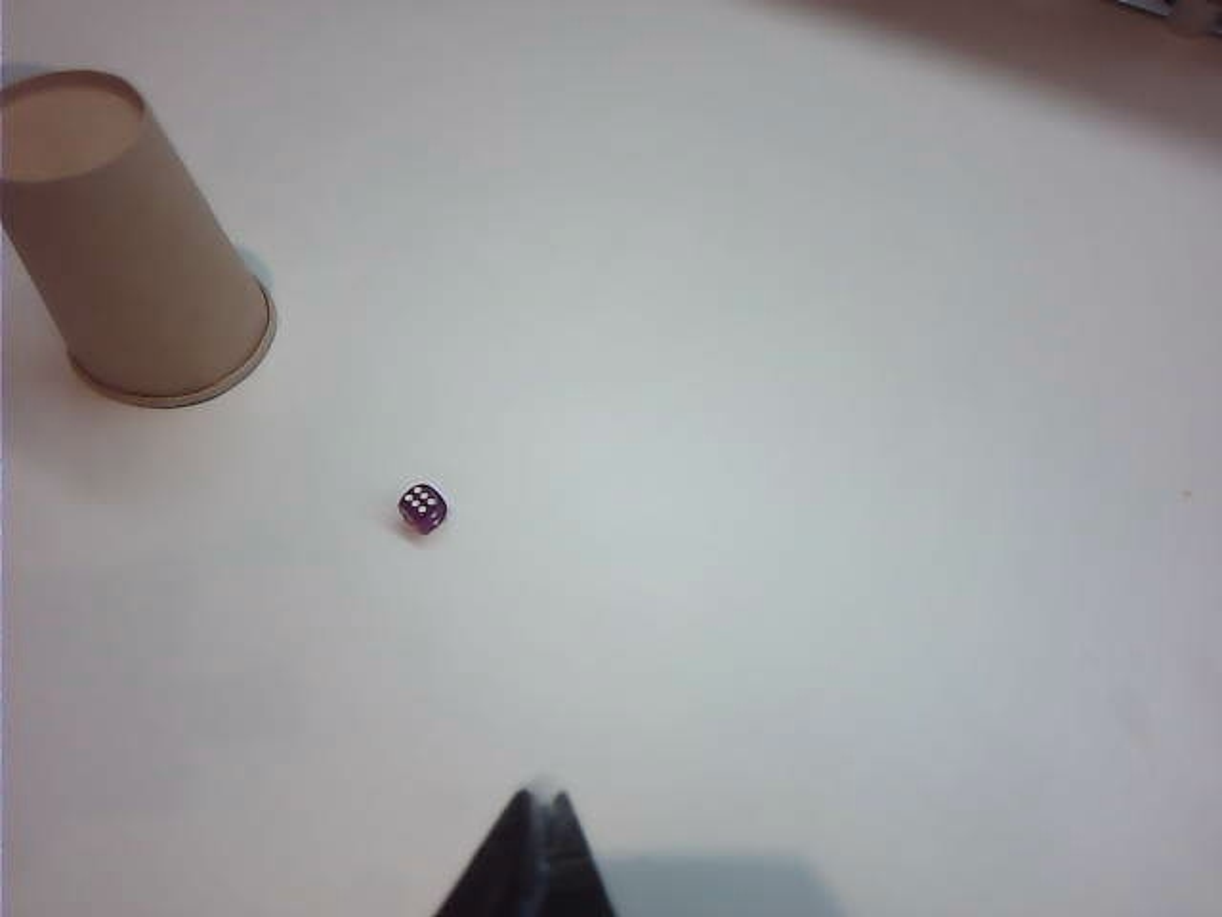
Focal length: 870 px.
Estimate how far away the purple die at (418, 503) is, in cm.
30.2
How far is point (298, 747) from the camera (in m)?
0.26
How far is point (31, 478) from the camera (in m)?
0.30
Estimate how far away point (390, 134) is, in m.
0.41
